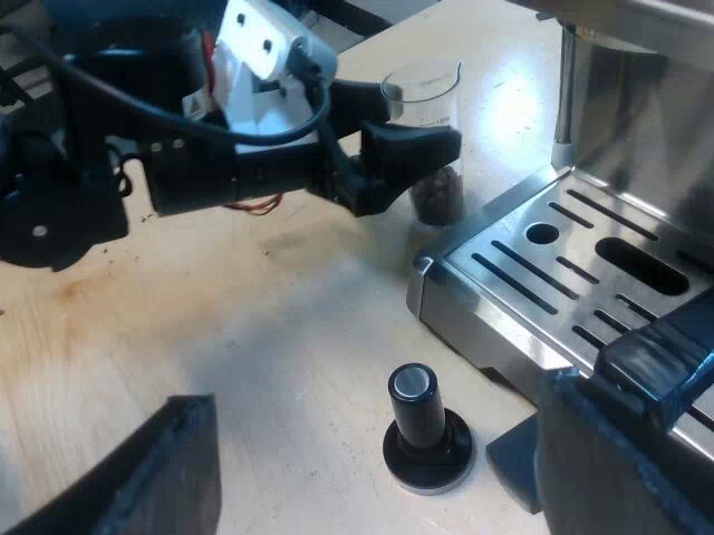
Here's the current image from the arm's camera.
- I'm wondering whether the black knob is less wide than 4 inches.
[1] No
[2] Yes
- 2
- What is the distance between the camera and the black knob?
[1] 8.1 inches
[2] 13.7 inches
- 2
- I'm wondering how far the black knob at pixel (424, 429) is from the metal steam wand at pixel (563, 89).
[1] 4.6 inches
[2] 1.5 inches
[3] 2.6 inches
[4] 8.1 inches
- 4
